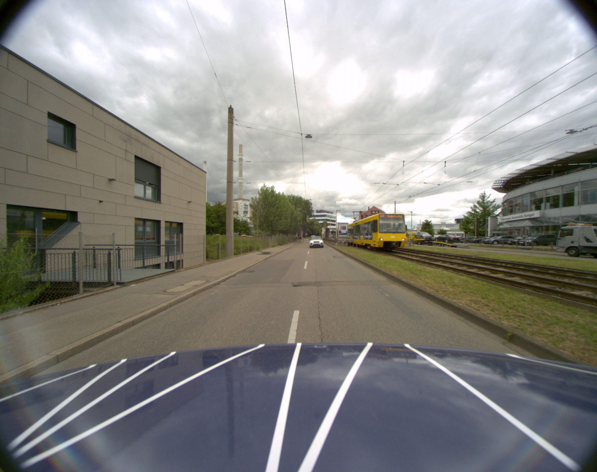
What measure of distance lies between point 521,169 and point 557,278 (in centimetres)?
3936

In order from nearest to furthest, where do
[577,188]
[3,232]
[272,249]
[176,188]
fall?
[3,232] → [176,188] → [272,249] → [577,188]

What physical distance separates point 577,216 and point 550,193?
818 centimetres

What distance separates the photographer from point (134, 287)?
6663 millimetres

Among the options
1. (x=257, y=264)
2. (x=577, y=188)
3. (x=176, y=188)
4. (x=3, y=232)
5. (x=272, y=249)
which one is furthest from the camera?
(x=577, y=188)

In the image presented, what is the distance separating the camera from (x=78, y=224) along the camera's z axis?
8.67 m

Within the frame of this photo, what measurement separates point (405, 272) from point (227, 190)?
46.3 ft

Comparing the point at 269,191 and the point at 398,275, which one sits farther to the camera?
the point at 269,191

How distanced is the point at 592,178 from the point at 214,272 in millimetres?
45288

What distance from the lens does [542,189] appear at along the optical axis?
32.6 meters

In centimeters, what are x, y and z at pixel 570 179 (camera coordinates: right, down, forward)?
(3730, -804, 2885)

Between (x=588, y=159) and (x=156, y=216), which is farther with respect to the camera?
(x=588, y=159)

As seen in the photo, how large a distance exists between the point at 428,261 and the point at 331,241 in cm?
2215

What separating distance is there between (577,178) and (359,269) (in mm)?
39311

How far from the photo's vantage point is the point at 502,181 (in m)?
41.5

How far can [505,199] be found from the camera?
4472 centimetres

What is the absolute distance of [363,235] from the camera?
24.0 metres

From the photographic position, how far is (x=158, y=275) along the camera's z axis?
8.10m

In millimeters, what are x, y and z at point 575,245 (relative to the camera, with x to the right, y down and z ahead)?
(22173, 581, 16856)

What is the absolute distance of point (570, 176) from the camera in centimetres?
2880

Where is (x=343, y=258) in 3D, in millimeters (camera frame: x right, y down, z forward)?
(3404, 1536, 16196)

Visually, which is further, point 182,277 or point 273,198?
point 273,198

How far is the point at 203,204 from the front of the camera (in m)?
18.6
